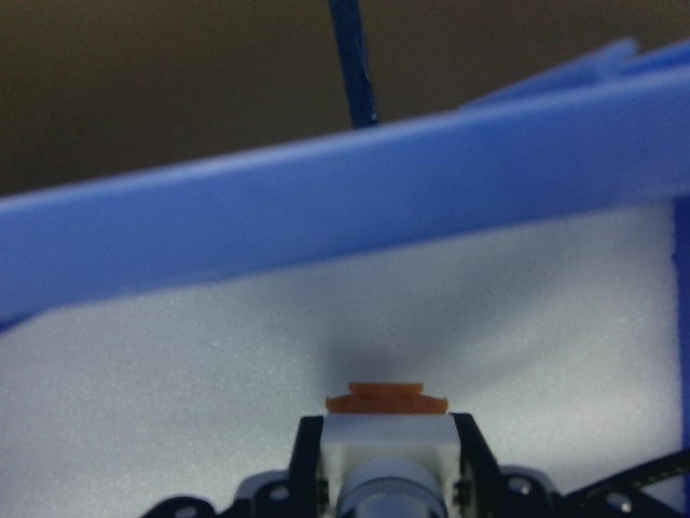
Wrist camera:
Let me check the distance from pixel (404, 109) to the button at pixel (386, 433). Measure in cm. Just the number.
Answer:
12.2
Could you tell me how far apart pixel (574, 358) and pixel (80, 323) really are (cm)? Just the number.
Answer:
20.8
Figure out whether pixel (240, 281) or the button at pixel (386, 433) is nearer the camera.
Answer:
button at pixel (386, 433)
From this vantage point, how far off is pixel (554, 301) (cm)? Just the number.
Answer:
20.6
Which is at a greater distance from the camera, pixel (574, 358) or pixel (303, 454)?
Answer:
pixel (574, 358)
